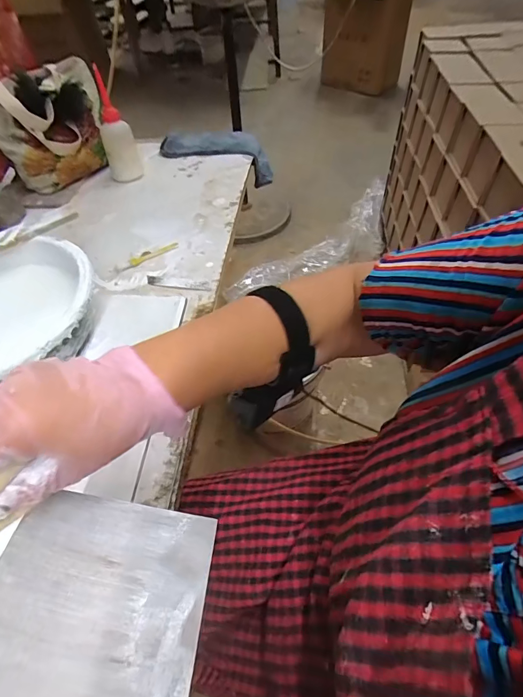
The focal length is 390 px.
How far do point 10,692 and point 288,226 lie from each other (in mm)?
1669

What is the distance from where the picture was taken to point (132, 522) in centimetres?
23.4

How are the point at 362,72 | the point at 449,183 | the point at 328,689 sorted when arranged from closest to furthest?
the point at 328,689, the point at 449,183, the point at 362,72

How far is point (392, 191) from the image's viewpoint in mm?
1447

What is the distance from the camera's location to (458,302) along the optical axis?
0.24m

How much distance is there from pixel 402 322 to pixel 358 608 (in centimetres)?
18.1

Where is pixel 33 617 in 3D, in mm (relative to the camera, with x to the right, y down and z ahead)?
(-111, 131, 190)

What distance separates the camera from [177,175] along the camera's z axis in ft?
2.47

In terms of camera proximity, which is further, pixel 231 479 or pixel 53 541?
pixel 231 479

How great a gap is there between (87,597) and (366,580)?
15.1cm

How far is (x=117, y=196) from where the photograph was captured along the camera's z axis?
71.3 centimetres

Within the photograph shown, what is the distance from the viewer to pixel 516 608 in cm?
17.4

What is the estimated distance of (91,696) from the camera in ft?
0.57

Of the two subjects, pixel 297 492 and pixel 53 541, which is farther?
pixel 297 492

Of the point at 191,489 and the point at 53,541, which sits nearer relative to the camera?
the point at 53,541

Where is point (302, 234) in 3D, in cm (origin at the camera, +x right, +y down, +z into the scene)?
(17.5, -48.5, 165.5)

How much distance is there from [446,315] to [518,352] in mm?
49

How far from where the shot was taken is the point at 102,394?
220mm

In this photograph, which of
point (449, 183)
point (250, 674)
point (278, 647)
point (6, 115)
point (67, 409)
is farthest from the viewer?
point (449, 183)

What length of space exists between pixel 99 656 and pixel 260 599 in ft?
0.79

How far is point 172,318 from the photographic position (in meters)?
0.51

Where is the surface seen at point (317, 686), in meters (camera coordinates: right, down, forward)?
(0.045, 0.271, 0.311)

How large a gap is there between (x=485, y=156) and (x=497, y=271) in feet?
2.72
